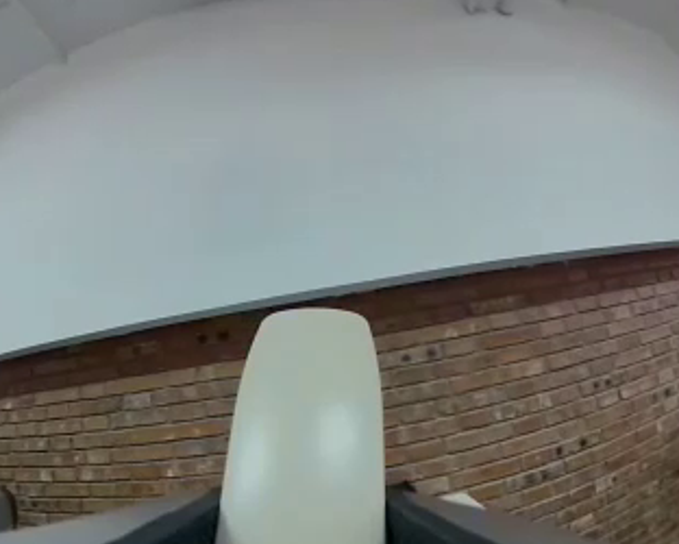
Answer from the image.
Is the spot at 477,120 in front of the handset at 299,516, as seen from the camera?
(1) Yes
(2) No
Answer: 2
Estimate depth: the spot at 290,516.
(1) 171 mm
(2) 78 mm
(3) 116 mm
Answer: 2
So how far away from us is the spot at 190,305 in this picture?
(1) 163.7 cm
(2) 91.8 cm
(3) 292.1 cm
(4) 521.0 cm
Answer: 2
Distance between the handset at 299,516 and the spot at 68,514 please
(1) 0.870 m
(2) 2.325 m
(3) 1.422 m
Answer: 3
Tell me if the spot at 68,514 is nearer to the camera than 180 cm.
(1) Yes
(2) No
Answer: 1
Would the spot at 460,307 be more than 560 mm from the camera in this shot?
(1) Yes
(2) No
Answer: 1
